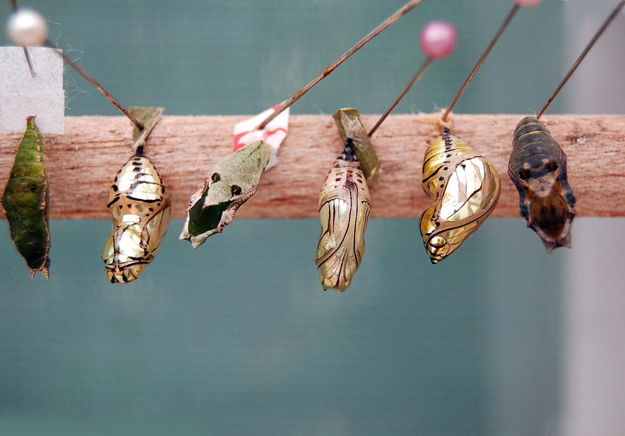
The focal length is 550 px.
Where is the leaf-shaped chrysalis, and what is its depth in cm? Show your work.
Position in the image: (225, 192)
Endpoints: (187, 240), (262, 142)
Size in pixels = √((262 - 187)² + (240 - 142)²) = 123 px
True size ≈ 1.8 cm
Depth = focal length × true size / size in pixels = 550 × 1.8 / 123 = 8.0 cm
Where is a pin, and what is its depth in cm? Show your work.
Position in the image: (37, 35)
Endpoints: (11, 0), (142, 126)
Size in pixels = √((142 - 11)² + (126 - 0)²) = 182 px
True size ≈ 2.6 cm
Depth = focal length × true size / size in pixels = 550 × 2.6 / 182 = 7.9 cm
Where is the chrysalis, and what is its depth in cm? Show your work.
Position in the image: (342, 221)
Endpoints: (335, 289), (350, 139)
Size in pixels = √((350 - 335)² + (289 - 139)²) = 151 px
True size ≈ 2.3 cm
Depth = focal length × true size / size in pixels = 550 × 2.3 / 151 = 8.4 cm
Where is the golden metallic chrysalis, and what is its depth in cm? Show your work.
Position in the image: (455, 194)
Endpoints: (445, 257), (464, 142)
Size in pixels = √((464 - 445)² + (257 - 142)²) = 117 px
True size ≈ 1.7 cm
Depth = focal length × true size / size in pixels = 550 × 1.7 / 117 = 8.0 cm
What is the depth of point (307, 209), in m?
0.105
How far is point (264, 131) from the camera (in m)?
0.100
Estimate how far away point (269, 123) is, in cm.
10.0
